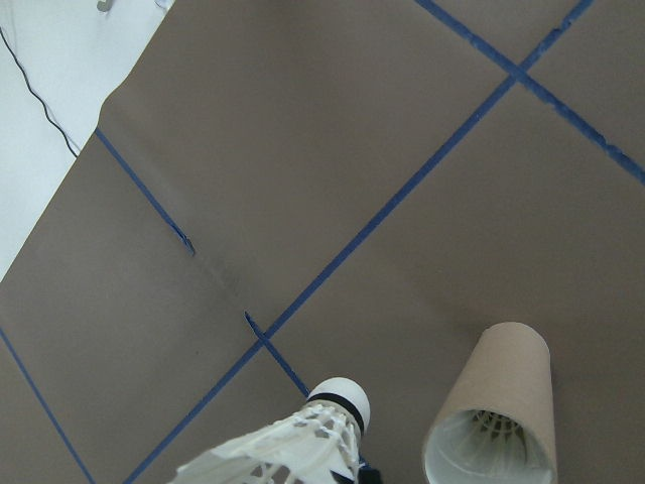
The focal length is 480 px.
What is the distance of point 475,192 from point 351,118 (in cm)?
15.2

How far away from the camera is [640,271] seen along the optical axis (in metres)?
0.402

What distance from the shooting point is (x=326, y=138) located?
52.1 centimetres

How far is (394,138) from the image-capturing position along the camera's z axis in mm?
488

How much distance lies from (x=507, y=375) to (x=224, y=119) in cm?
43.7

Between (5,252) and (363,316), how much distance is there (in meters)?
0.838

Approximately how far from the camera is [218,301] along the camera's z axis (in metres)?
0.597

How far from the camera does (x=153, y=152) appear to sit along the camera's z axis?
0.629 metres

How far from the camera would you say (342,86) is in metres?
0.509

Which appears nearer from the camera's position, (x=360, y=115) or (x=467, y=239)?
(x=467, y=239)

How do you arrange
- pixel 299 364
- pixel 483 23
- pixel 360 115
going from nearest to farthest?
pixel 483 23, pixel 360 115, pixel 299 364

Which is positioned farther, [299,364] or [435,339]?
[299,364]

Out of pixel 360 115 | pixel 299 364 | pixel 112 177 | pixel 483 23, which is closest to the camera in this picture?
pixel 483 23

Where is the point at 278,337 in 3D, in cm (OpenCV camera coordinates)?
(-5.1, 10.3, 56.2)

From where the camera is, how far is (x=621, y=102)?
401mm

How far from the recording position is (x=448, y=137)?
0.464m

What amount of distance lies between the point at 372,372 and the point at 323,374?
0.197 feet

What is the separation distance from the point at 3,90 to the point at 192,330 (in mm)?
838

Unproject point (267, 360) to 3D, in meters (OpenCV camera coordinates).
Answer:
(-0.066, 0.132, 0.571)

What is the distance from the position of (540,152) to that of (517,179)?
0.100 feet

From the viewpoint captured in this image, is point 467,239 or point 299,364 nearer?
point 467,239

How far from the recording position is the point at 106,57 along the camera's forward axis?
0.926 m

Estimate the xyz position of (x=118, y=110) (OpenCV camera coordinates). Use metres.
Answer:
(-0.280, -0.193, 0.652)
